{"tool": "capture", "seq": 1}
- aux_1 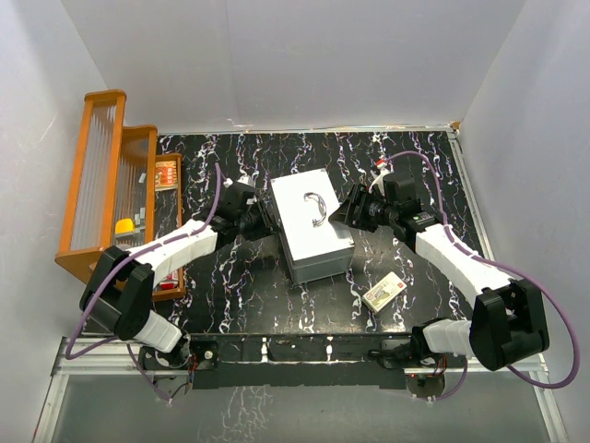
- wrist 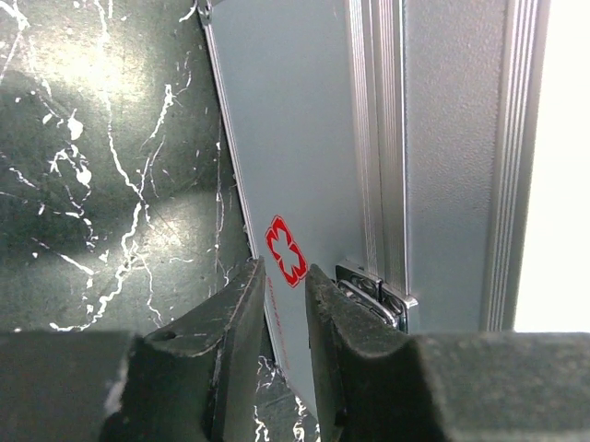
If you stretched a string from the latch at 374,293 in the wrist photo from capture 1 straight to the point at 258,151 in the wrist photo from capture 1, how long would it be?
around 0.090 meters
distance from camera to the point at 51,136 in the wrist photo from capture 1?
around 0.158 meters
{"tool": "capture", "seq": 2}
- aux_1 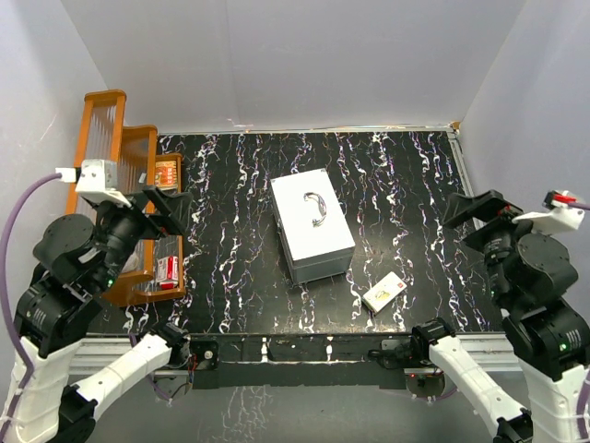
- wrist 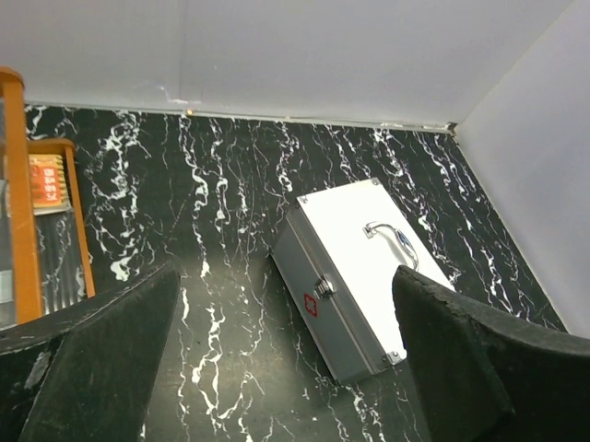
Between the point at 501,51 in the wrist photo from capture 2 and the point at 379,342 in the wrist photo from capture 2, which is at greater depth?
the point at 501,51 in the wrist photo from capture 2
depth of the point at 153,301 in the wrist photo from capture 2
around 0.121 meters
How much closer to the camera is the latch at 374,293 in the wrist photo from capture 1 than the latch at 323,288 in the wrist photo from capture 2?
0.363 meters
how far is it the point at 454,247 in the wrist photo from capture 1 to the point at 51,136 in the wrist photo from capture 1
around 0.168 meters
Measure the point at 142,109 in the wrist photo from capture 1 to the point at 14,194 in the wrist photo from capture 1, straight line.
around 0.068 meters
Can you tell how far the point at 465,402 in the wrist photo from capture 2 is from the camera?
around 0.086 meters
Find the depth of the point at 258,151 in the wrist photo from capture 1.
around 0.177 meters
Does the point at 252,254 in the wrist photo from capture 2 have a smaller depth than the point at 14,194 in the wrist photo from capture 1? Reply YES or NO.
NO
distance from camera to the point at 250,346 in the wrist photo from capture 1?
around 0.117 meters
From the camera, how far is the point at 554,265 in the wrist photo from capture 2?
around 0.804 meters
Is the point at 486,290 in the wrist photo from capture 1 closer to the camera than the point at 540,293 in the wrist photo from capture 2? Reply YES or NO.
YES
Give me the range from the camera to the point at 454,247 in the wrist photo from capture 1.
around 0.093 meters
